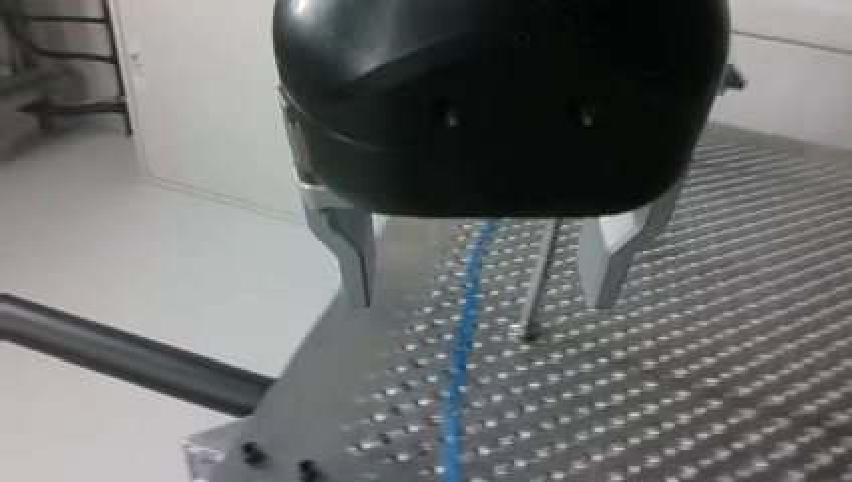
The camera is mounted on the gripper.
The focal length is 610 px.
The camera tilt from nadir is 57 degrees.
